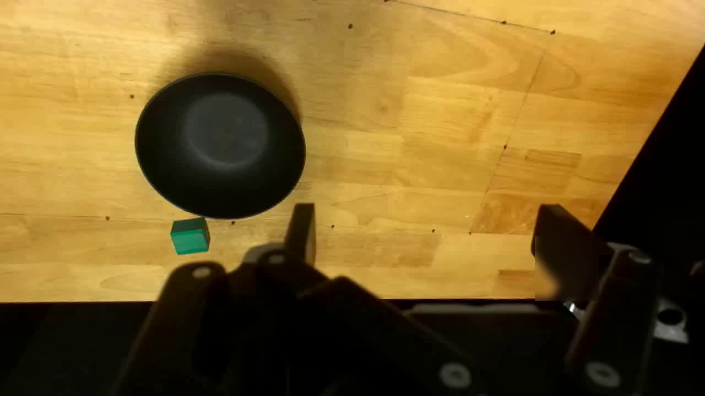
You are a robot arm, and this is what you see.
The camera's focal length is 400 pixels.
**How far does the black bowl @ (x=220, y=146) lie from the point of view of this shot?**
It's 48.6 centimeters away.

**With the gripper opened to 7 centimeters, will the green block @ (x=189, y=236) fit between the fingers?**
yes

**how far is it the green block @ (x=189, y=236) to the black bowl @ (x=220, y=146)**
My estimate is 13.0 centimeters.

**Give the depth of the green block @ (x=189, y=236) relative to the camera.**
The camera is 52.5 centimeters from the green block @ (x=189, y=236).

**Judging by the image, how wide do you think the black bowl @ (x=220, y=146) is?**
Around 17.7 centimeters, I'd say.

